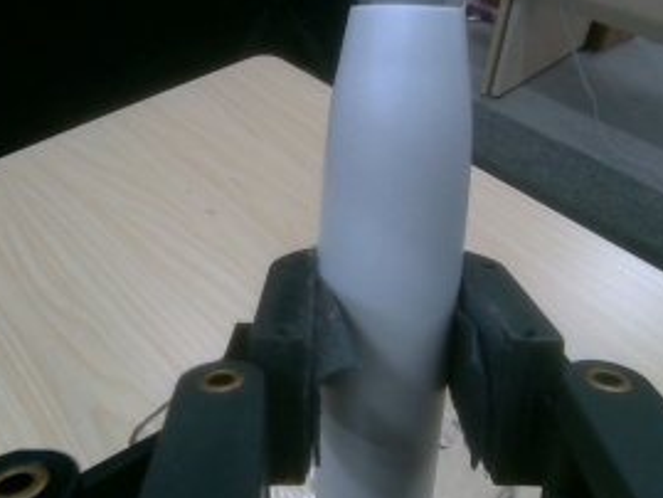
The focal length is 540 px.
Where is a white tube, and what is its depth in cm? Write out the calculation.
Position in the image: (400, 117)
Endpoints: (320, 273), (458, 285)
Span in the image = √((458 - 320)² + (285 - 273)²) = 139 px
True span ≈ 2.3 cm
Depth = focal length · true span / span in the image = 540 · 2.3 / 139 = 8.9 cm
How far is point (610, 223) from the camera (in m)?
1.242
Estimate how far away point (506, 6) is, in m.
1.353
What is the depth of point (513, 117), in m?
1.485
